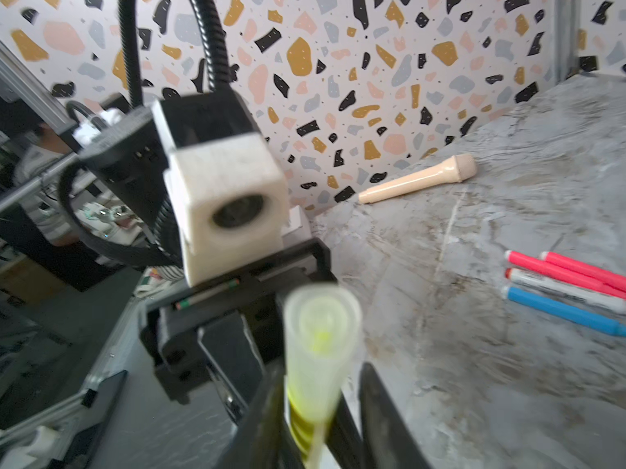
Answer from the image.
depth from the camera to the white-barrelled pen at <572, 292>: 30.4 centimetres
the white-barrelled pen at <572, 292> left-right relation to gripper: right
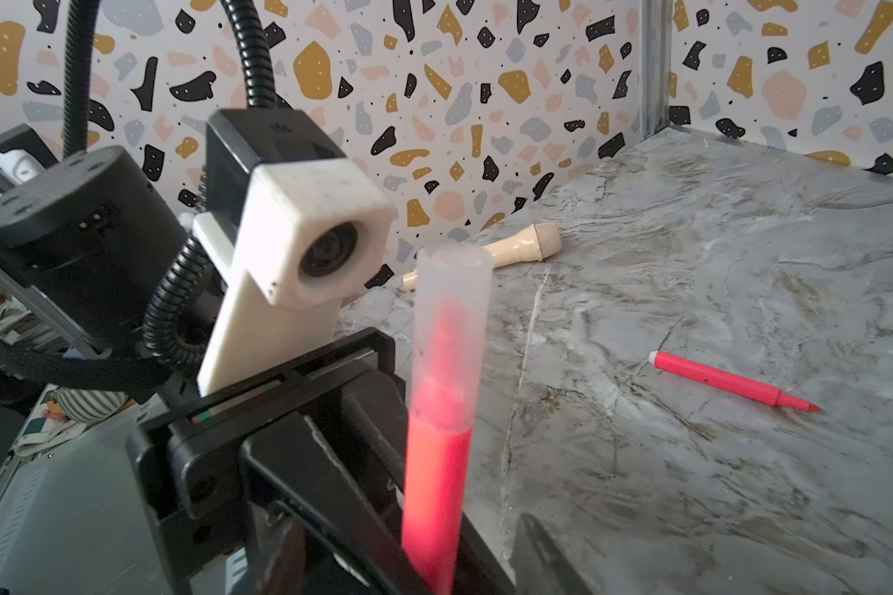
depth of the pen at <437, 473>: 9.2 centimetres
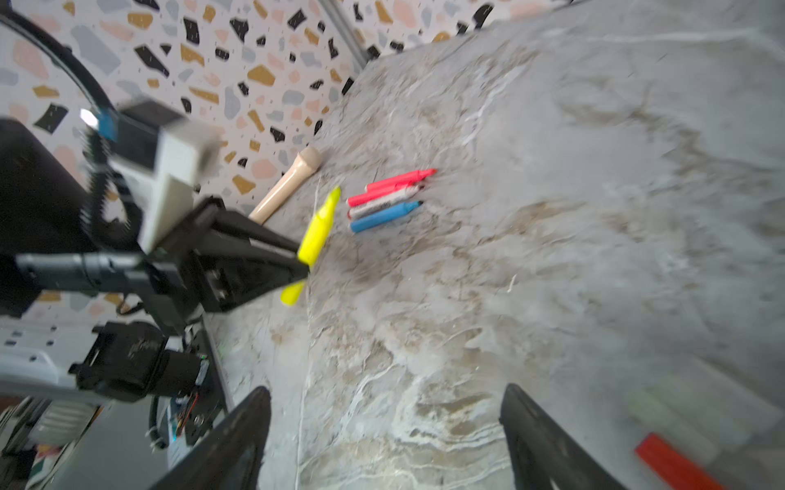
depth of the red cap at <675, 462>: 14.7 centimetres
